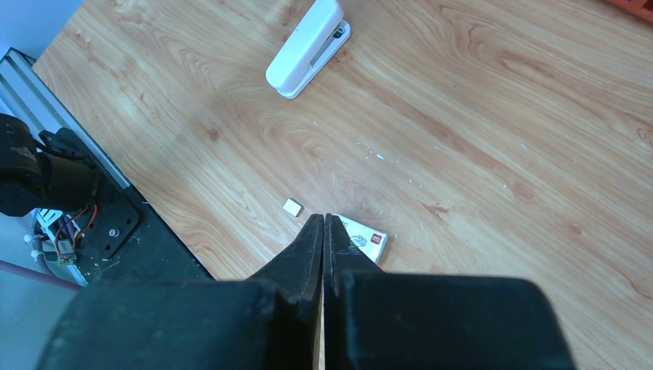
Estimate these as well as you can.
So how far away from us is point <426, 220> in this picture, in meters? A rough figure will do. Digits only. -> 0.31
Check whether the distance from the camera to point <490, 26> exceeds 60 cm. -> No
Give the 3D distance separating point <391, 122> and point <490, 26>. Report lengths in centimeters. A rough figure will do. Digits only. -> 13
